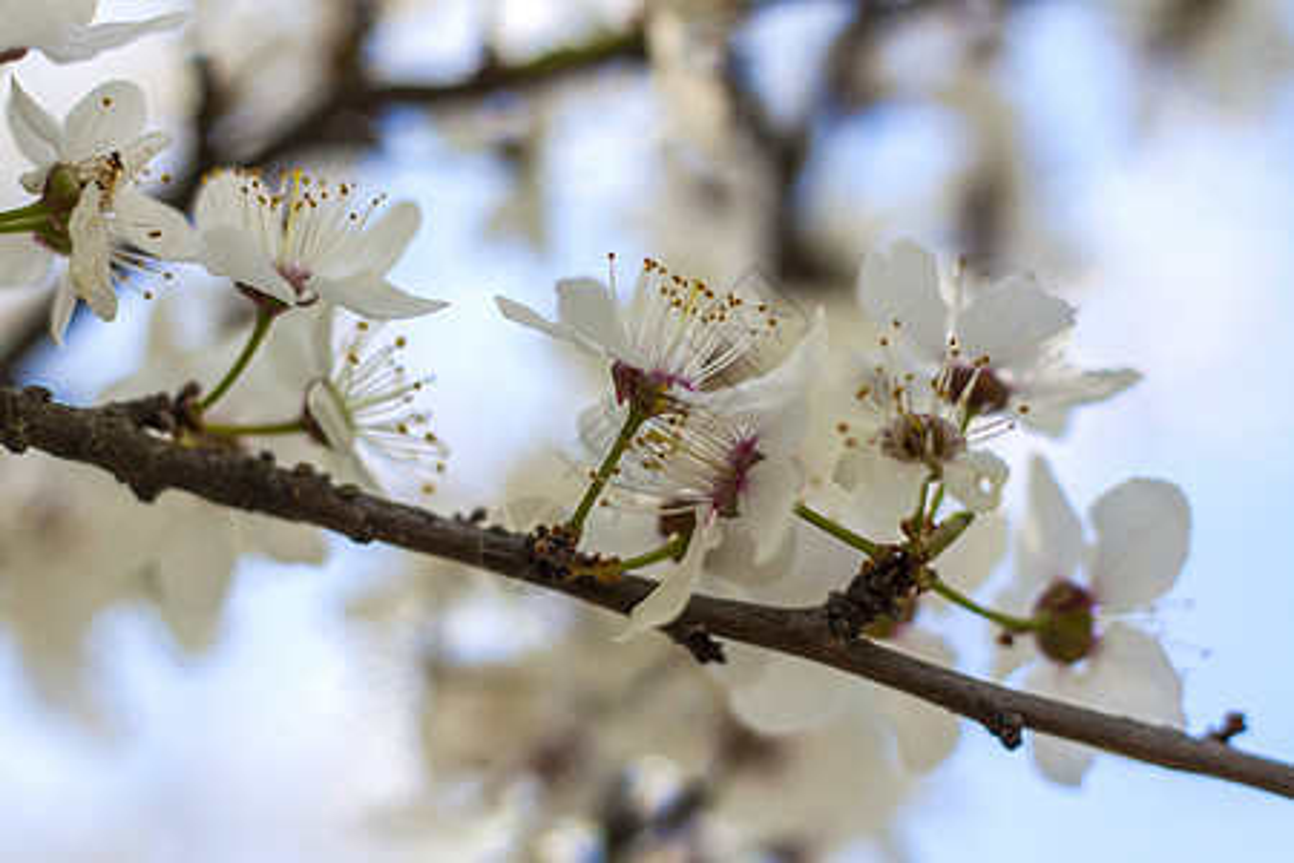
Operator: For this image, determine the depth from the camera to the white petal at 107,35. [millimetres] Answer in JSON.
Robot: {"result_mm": 155}
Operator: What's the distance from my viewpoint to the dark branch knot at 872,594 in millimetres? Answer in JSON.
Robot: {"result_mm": 160}
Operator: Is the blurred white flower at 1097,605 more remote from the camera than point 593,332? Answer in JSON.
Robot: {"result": true}
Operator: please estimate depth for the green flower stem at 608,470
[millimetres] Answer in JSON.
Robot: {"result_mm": 159}
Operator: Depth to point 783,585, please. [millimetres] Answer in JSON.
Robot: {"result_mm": 170}
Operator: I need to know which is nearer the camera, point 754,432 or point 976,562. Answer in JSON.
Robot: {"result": "point 754,432"}
